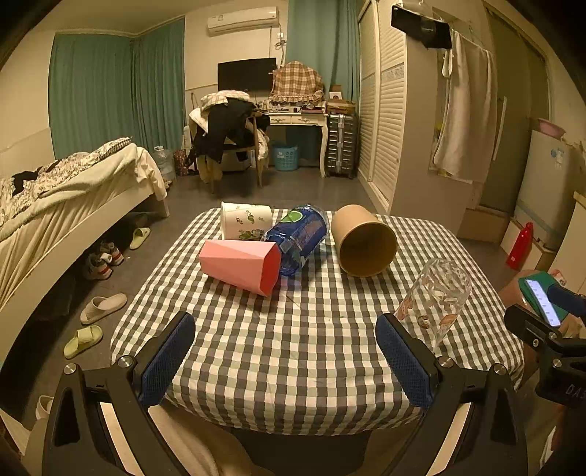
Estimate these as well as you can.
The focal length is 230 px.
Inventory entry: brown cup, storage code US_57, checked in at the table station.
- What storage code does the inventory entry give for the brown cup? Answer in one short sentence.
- The storage code is US_57.
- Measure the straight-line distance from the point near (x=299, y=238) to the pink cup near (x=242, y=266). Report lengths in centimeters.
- 8.1 cm
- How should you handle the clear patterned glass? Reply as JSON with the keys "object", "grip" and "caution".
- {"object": "clear patterned glass", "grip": "close gently around its sides", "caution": "it may be breakable, so avoid squeezing hard or knocking it"}
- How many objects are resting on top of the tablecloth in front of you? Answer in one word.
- Five
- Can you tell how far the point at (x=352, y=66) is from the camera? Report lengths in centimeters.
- 187.4 cm
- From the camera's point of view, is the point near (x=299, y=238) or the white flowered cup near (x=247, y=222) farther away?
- the white flowered cup
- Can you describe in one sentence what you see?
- Several cups, a blue can and a clear glass are on a checkered tablecloth in a bedroom with a bed, green curtains and a desk at the back.
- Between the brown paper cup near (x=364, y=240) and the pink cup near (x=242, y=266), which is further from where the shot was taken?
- the brown paper cup
